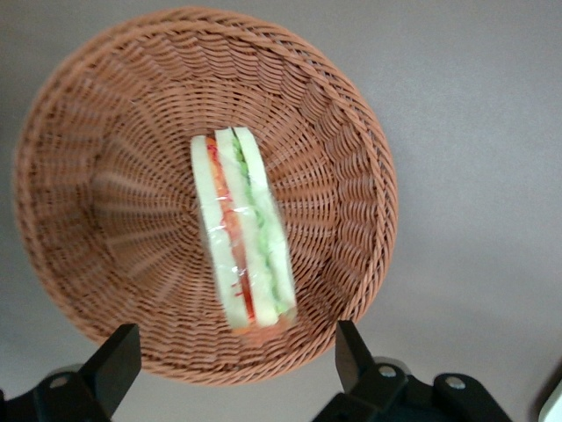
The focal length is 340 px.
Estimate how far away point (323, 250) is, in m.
0.305
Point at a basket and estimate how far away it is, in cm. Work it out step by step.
Location: (80, 141)
Edges: (72, 321), (338, 72)
Size in pixels = sqrt((338 - 72)^2 + (321 - 72)^2) = 364 px
Physical size: about 28.6 cm
Distance from the camera = focal length * physical size / size in pixels = 340 * 28.6 / 364 = 26.7 cm
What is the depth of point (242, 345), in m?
0.307
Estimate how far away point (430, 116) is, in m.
0.288
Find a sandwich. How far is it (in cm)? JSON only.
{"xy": [241, 232], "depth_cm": 21.3}
